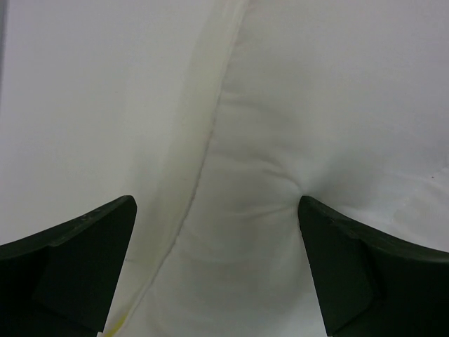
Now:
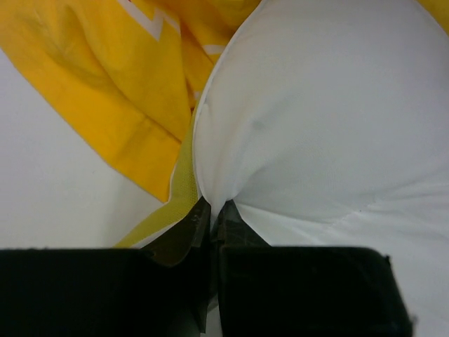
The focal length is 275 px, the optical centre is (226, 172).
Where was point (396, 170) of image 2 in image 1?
out of view
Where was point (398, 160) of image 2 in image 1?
out of view
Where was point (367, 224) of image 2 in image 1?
out of view
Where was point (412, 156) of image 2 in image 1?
out of view
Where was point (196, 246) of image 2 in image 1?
on the gripper
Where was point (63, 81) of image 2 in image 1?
out of view
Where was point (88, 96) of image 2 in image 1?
out of view
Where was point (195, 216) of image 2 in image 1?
on the gripper
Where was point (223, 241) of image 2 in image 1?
on the gripper
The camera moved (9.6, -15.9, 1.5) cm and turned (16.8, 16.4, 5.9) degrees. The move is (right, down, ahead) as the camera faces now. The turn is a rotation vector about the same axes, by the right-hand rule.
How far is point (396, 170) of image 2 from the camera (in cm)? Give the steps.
In image 1: out of view, so can't triangulate
Estimated depth ~ 19.8 cm
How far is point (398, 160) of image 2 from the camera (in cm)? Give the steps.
In image 1: out of view, so can't triangulate
Estimated depth ~ 19.7 cm
